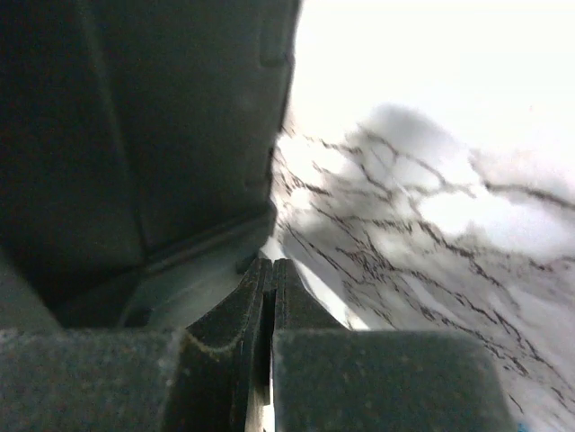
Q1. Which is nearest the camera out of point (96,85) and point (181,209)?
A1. point (96,85)

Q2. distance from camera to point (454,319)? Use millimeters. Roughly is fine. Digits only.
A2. 98

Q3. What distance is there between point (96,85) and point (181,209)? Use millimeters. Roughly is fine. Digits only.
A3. 52

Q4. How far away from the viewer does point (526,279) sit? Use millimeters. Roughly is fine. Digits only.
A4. 77

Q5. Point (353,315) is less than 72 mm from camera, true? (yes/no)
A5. no

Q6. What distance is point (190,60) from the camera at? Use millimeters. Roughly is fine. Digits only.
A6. 95

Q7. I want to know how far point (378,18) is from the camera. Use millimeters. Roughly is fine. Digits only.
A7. 83

